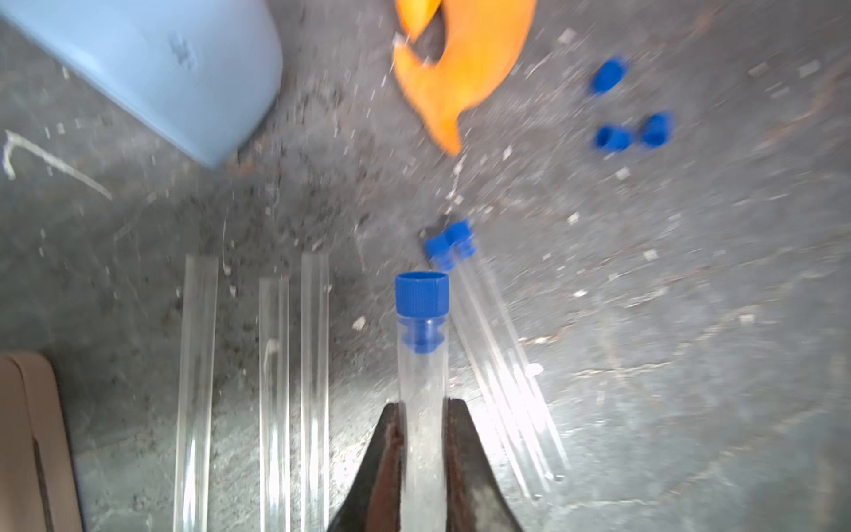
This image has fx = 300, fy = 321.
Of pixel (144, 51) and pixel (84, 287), pixel (144, 51) is higher.
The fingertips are 88 millimetres off the table.
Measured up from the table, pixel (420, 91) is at 20 millimetres.
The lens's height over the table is 189 millimetres.
